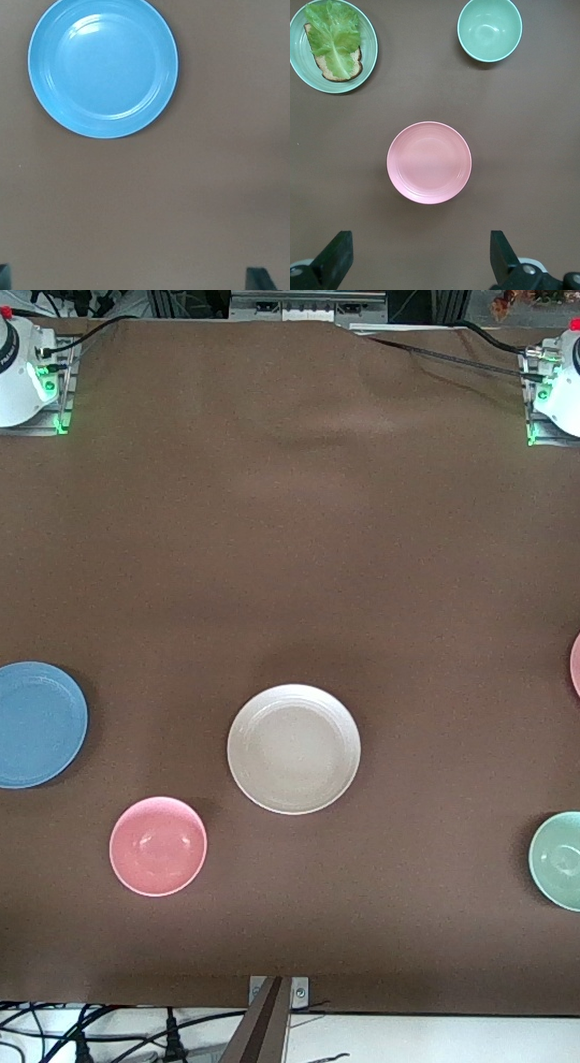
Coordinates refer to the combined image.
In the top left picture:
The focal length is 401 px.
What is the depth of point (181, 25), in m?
0.54
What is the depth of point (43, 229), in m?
0.60
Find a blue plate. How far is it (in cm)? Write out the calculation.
Location: (101, 62)
Edge pixels: (27, 62), (179, 62)
Size in pixels = 179 - 27 = 152 px
Real size ≈ 20.3 cm
Distance = focal length × real size / size in pixels = 401 × 20.3 / 152 = 53.6 cm
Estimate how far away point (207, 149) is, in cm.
57.6
